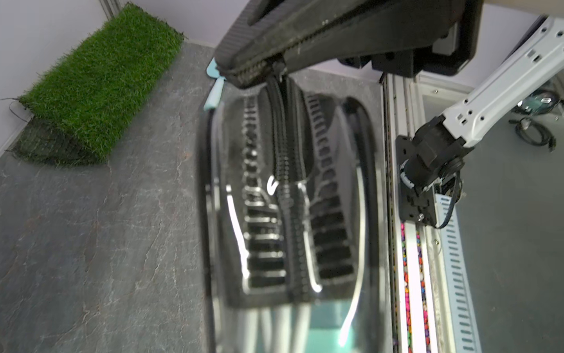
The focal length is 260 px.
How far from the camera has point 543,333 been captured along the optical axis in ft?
1.367

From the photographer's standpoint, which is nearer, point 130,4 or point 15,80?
point 15,80

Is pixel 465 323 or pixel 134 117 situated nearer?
pixel 465 323

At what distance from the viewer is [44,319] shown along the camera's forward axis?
37.5 cm

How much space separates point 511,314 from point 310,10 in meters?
0.587

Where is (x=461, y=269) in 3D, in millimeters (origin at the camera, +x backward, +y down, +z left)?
(-461, 158, -326)

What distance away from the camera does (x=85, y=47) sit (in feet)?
1.858

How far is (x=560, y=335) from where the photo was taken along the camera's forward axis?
417 mm

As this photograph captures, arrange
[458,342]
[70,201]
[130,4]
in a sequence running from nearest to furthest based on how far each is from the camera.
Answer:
1. [458,342]
2. [70,201]
3. [130,4]

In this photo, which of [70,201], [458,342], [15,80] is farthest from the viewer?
[15,80]

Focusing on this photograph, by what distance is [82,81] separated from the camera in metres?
0.533

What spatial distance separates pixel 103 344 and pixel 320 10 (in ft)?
1.527

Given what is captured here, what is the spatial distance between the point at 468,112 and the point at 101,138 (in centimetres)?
59.9

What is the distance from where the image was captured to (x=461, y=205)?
524mm

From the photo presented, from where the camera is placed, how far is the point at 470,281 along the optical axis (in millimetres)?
451

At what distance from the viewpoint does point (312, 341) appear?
2.35 inches

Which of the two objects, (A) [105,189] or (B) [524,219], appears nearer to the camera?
(A) [105,189]

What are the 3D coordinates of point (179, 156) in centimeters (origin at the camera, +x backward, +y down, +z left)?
(-51.9, -3.5, 19.6)

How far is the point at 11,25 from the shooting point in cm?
48.3

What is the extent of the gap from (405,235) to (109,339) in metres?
0.493

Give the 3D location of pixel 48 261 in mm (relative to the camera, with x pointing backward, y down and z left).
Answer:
(-411, 120, 351)

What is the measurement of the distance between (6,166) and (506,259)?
0.914 metres

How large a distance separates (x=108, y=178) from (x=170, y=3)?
0.420 metres
